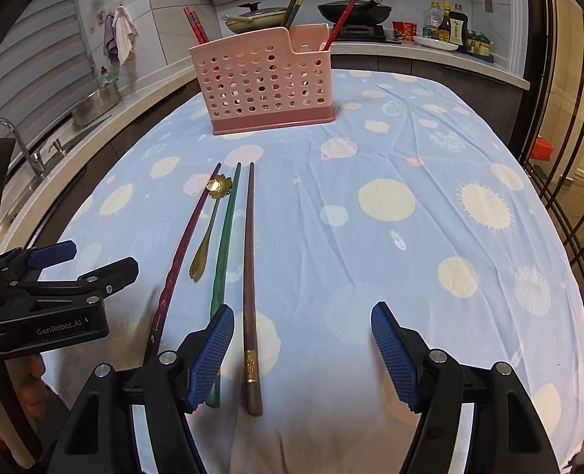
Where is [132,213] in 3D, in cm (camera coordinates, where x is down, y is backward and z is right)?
(-2.9, -24.8, -19.1)

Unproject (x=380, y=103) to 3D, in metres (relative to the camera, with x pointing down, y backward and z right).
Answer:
(-0.227, -0.350, 0.145)

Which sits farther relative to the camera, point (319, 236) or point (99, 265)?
point (99, 265)

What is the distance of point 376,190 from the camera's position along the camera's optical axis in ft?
0.689

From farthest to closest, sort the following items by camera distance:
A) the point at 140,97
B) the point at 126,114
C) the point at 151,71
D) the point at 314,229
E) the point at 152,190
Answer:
1. the point at 151,71
2. the point at 140,97
3. the point at 126,114
4. the point at 152,190
5. the point at 314,229

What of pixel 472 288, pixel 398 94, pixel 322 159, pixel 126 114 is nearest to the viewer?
pixel 472 288

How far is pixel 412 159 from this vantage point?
235mm

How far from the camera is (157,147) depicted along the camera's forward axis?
0.359 m

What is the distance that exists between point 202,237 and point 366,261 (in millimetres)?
136

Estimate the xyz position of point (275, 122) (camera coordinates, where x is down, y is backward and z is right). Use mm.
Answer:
(-160, -319, -24)

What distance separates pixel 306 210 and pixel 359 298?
0.088 m

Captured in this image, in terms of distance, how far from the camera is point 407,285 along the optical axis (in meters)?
0.148

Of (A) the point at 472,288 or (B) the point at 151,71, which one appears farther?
(B) the point at 151,71

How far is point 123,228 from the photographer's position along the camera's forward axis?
23.4 centimetres

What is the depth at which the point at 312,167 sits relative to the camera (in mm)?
244

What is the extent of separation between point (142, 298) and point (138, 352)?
0.046 m

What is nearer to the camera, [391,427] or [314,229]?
[391,427]

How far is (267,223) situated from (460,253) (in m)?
0.157

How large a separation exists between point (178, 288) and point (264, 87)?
269mm

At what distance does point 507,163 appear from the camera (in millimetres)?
221

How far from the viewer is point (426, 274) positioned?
0.150 metres

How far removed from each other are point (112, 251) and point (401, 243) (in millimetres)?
280

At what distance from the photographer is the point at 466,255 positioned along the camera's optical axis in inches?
6.04
